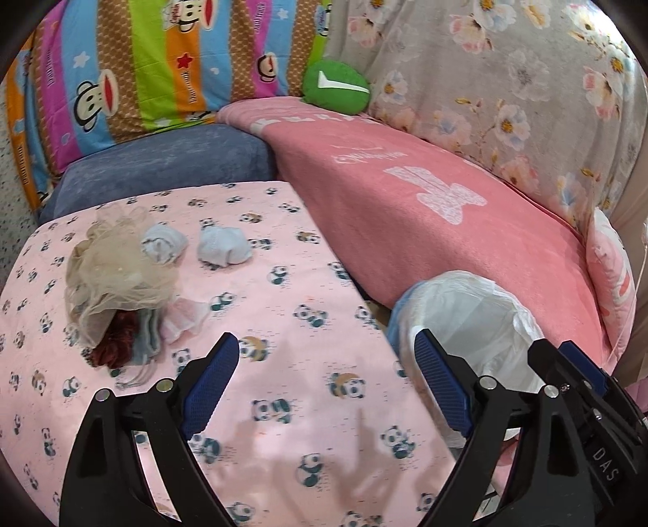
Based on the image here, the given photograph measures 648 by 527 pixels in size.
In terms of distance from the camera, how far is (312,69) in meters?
0.985

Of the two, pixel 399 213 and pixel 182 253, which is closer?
pixel 182 253

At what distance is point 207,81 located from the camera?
71.3 centimetres

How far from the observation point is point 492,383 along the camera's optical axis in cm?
6.5

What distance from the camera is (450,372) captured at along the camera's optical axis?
77 millimetres

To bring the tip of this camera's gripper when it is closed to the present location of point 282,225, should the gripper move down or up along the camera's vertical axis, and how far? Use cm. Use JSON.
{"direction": "up", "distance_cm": 9.6}

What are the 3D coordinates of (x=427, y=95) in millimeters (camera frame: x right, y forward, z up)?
(452, 849, 737)

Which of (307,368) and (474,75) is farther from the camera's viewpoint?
(474,75)

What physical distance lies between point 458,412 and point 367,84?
1.412 meters

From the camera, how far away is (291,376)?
0.222 metres

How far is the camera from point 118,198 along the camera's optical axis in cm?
44.9

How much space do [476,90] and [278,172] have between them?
85.1 centimetres

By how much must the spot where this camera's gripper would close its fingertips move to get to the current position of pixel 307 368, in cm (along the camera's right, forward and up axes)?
(-1.7, 10.1, -6.9)

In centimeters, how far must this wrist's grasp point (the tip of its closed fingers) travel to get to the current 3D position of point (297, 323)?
14.4

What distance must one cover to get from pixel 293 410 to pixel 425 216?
0.389 meters

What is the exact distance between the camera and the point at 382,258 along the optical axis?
1.710ft

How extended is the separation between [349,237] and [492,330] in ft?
1.222

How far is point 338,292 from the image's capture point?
0.313 m

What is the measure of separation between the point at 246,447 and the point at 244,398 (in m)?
0.049

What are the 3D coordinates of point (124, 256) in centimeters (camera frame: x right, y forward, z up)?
(-22.6, 21.3, 0.8)

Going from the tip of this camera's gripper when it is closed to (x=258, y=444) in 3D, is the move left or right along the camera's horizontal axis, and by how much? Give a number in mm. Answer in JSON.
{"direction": "left", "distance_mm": 57}

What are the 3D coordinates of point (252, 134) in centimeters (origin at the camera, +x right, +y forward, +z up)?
(-25.1, 75.8, 44.7)

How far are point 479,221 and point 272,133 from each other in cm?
63.8

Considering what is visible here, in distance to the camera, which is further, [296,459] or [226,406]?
[226,406]

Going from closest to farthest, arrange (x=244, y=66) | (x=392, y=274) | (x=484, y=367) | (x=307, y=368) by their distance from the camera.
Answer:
(x=307, y=368) < (x=484, y=367) < (x=392, y=274) < (x=244, y=66)

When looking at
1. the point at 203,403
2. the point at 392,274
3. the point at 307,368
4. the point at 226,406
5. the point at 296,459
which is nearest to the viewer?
the point at 203,403

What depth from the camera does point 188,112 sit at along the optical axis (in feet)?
2.523
